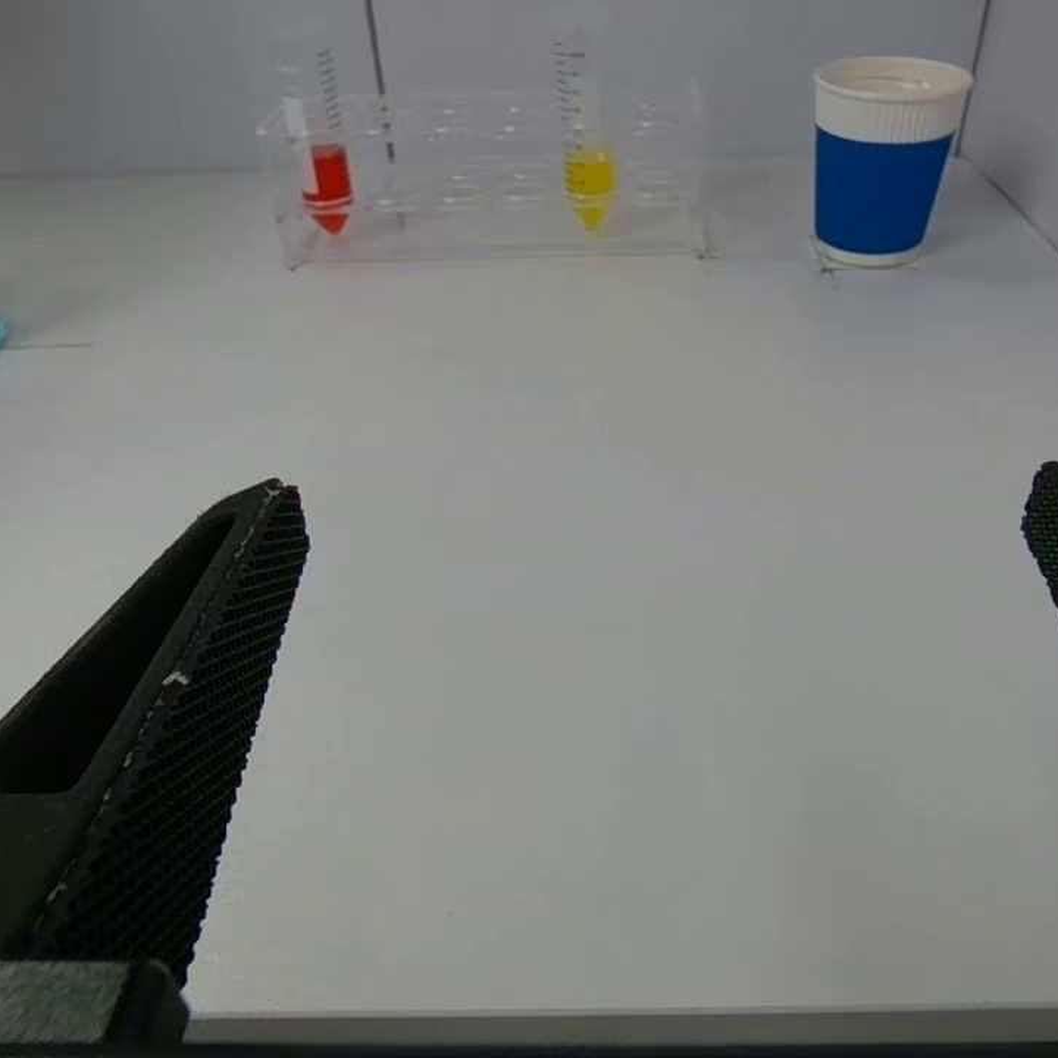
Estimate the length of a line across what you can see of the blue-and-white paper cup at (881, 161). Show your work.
Actual size ≈ 6.3 cm
Endpoints: (816, 161), (947, 162)
Apparent size = √((947 - 816)² + (162 - 161)²) = 131 px
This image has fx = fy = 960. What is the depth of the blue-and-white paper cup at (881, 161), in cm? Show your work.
Distance = focal length · actual size / apparent size = 960 · 6.3 / 131 = 46.2 cm
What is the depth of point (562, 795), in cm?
25.2
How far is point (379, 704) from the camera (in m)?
0.28
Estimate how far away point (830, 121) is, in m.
0.47
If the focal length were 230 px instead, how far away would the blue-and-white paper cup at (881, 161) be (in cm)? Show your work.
Distance = focal length · actual size / apparent size = 230 · 6.3 / 131 = 11.1 cm
